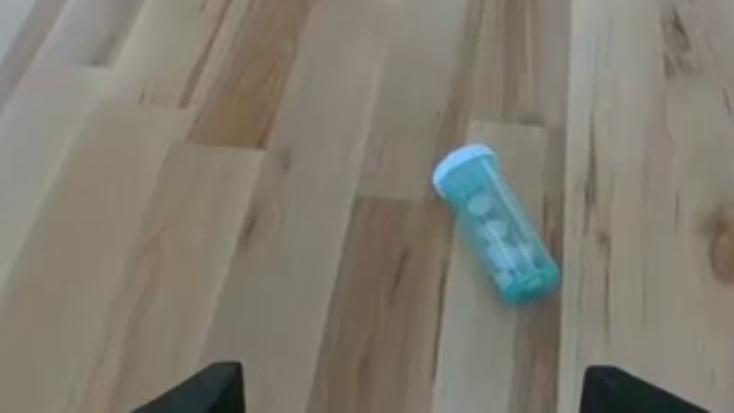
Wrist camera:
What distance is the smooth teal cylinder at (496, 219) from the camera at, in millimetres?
roughly 291 mm

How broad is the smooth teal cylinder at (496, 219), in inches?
roughly 1.0 in

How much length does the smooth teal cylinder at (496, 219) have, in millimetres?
roughly 67 mm

